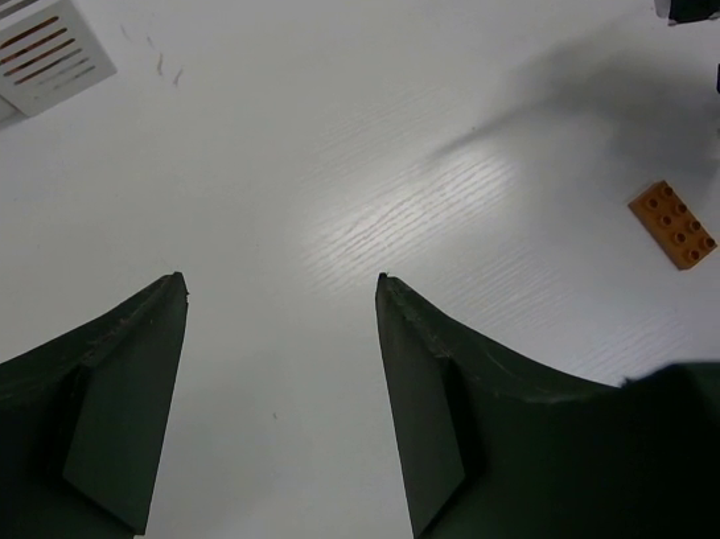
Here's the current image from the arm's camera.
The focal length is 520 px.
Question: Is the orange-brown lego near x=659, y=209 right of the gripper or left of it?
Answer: Right

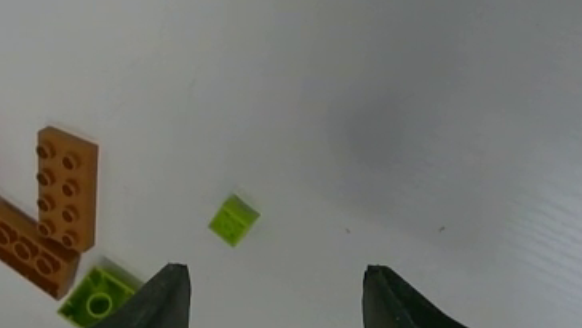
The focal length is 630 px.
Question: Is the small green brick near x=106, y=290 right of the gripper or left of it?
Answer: Left

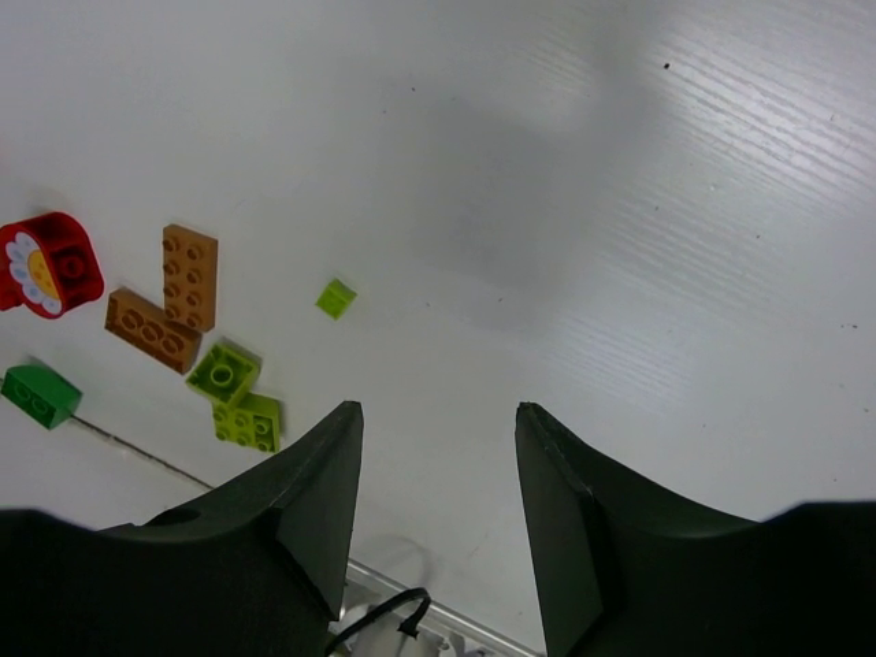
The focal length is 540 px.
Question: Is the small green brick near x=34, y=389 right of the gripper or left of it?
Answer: Left

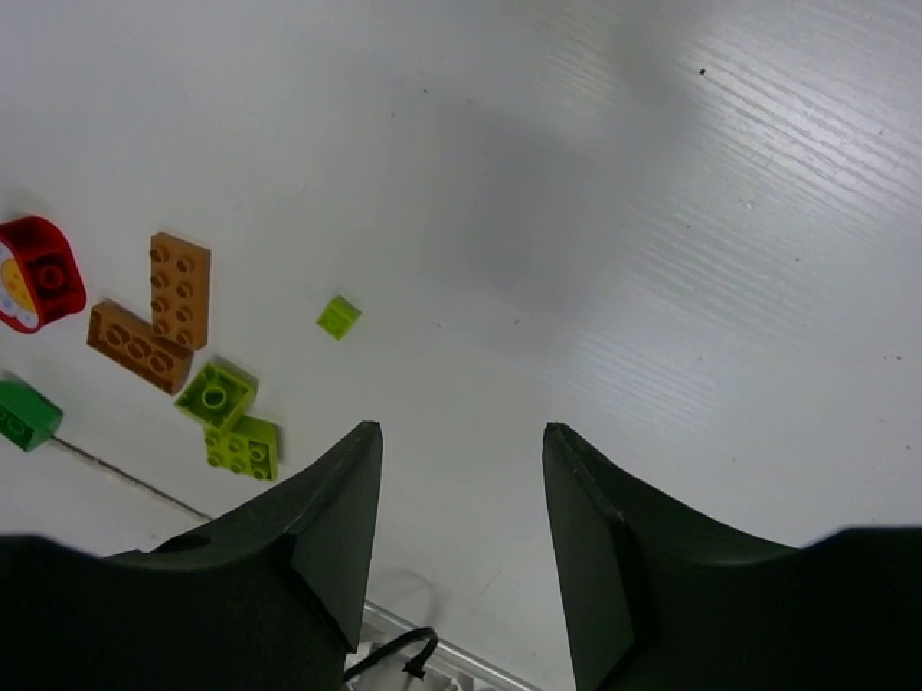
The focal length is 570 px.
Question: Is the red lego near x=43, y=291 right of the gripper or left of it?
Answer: Left

